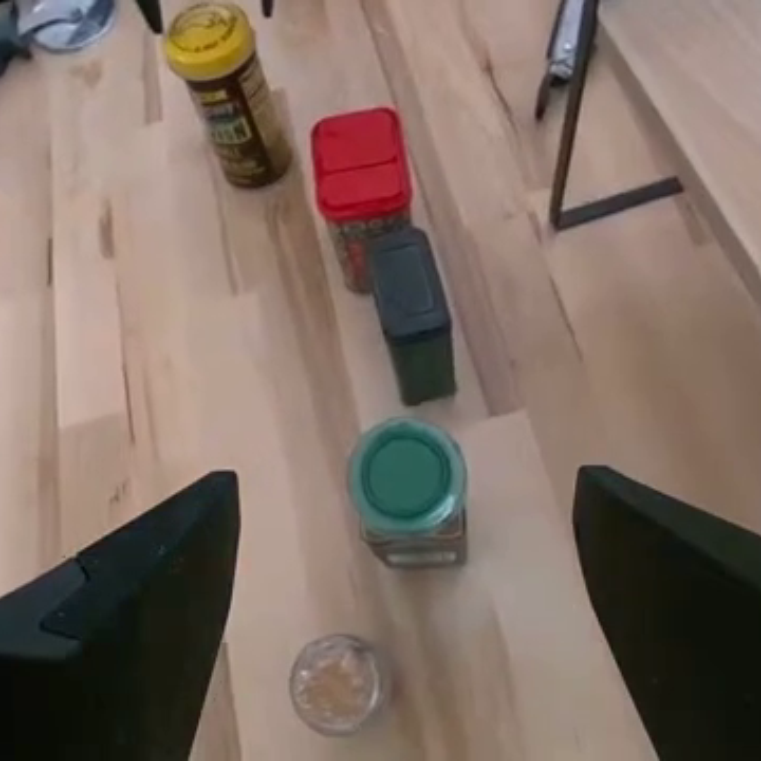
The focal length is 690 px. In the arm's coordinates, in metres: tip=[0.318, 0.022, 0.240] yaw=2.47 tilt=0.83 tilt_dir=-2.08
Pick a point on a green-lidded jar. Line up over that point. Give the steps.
Green-lidded jar: at (409, 491)
Going straight down, the gripper lands at: (461, 648)
Error right in the picture ~ -0.013 m
Error up in the picture ~ 0.046 m
Picture right, in the arm's axes = (cos(yaw), sin(yaw)) = (cos(2.47), sin(2.47)) = (-0.783, 0.622)
Picture up, in the arm's axes = (-sin(yaw), cos(yaw)) = (-0.622, -0.783)
Move = error right * picture right + error up * picture up = -0.013 * (-0.783, 0.622) + 0.046 * (-0.622, -0.783) = (-0.018, -0.044) m
New position = tip + move = (0.318, 0.022) + (-0.018, -0.044) = (0.300, -0.022) m
Distance to move = sqrt((-0.018)**2 + (-0.044)**2) = 0.048 m
Lined up before the move (within 0.02 m)? 0.048 >= 0.02, so no
